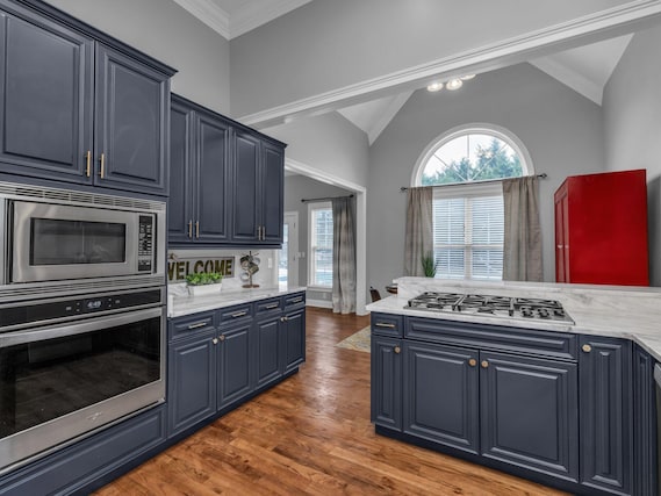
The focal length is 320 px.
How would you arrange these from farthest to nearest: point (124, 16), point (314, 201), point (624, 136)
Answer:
point (314, 201), point (624, 136), point (124, 16)

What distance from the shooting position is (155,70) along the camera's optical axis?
80.7 inches

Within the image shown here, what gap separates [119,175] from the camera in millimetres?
1871

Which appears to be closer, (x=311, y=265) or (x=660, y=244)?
(x=660, y=244)

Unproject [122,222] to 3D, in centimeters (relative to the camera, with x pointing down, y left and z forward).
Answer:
(-14, 119, 186)

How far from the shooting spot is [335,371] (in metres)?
3.51

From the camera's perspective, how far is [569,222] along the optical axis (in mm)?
3018

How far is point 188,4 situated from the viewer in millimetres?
2886

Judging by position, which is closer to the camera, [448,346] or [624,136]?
[448,346]

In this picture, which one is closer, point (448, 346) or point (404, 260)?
point (448, 346)

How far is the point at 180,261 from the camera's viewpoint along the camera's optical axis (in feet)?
9.75

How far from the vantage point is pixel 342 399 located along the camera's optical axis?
2873 millimetres

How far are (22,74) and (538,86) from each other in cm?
602

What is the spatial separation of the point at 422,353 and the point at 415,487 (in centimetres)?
73

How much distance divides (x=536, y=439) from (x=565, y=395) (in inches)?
12.2

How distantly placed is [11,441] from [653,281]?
4.49m

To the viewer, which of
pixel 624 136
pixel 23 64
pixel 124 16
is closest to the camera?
pixel 23 64

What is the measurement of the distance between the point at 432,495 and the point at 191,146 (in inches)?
110

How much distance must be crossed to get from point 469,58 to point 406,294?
1.79 metres

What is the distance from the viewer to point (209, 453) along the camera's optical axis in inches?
83.2

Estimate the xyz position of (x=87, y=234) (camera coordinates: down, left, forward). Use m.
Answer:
(-0.07, 1.29, 1.73)

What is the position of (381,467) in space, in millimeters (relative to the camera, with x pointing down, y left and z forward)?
(1346, -314, 1982)

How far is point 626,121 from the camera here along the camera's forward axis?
11.3 ft
